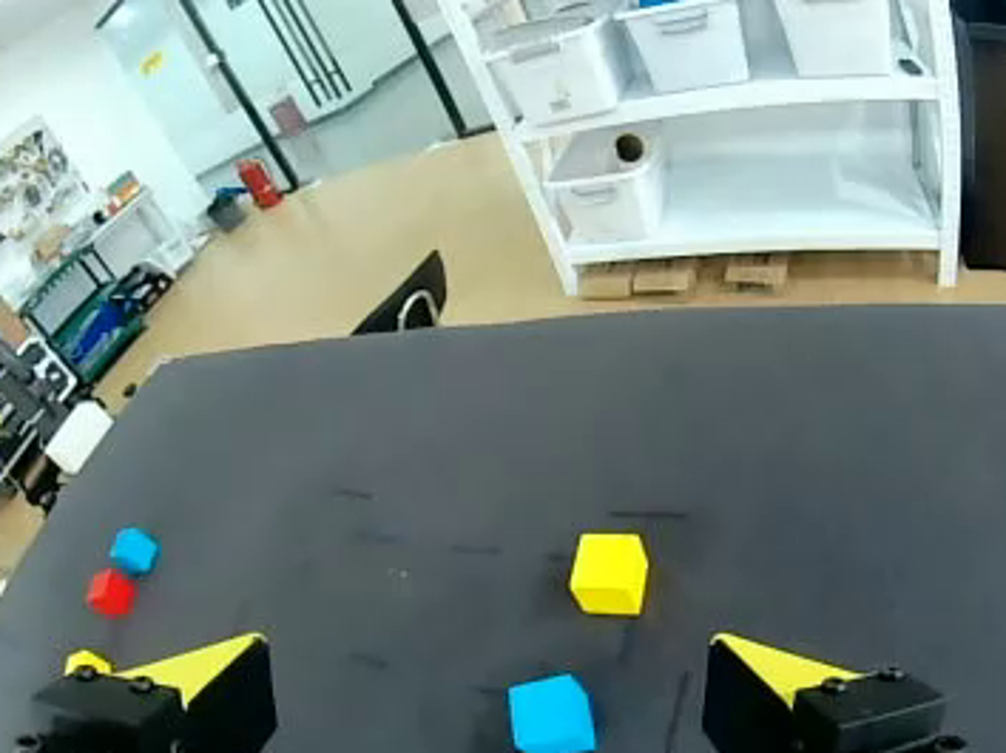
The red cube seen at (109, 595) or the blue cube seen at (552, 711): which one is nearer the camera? the blue cube
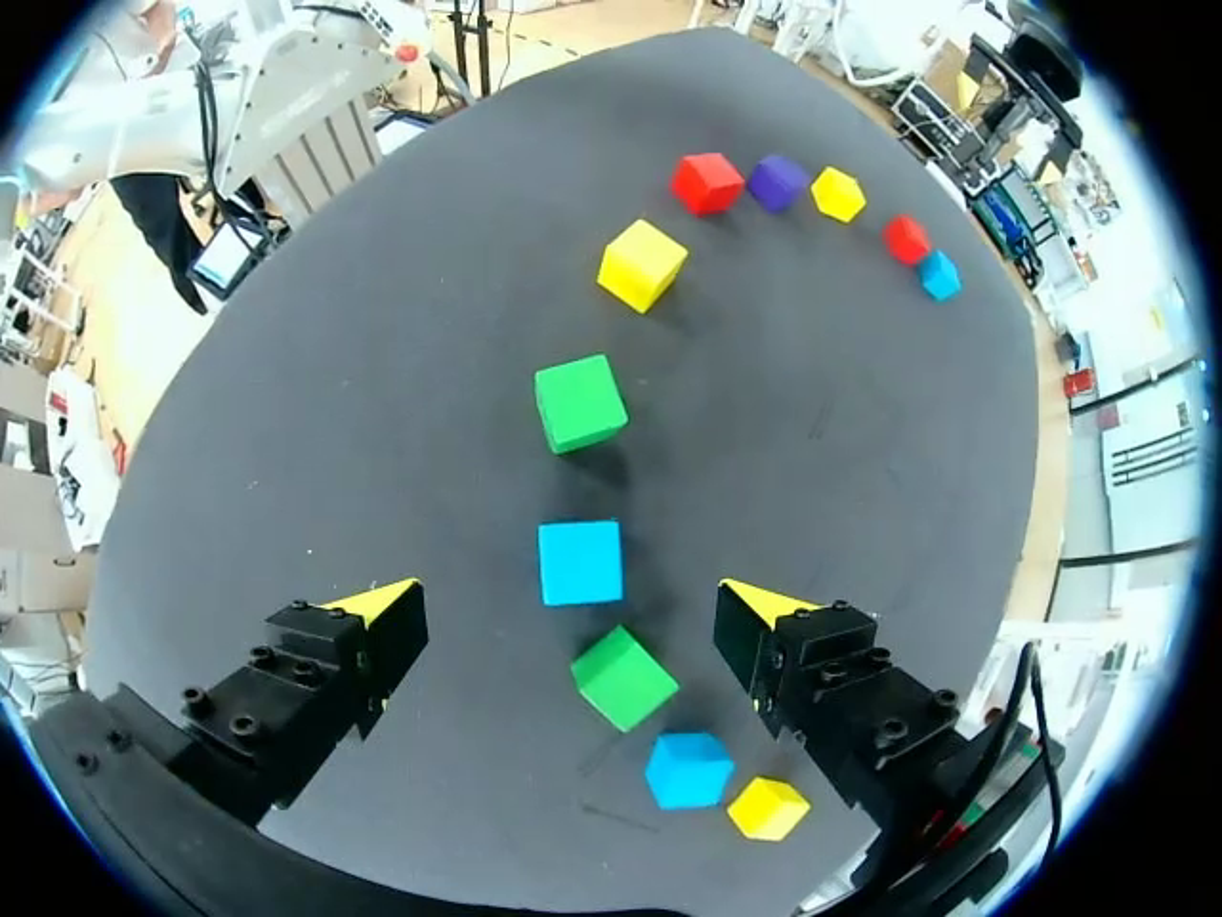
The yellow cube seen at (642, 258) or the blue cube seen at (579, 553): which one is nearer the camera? the blue cube
